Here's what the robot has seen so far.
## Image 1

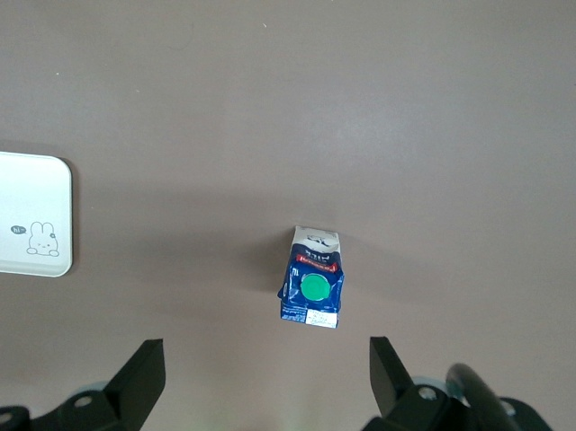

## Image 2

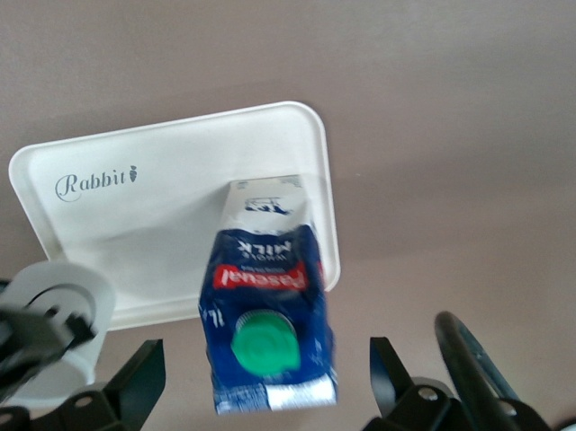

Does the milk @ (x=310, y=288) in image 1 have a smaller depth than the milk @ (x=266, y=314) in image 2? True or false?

false

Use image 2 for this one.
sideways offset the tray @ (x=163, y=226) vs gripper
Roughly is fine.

left: 0.12 m

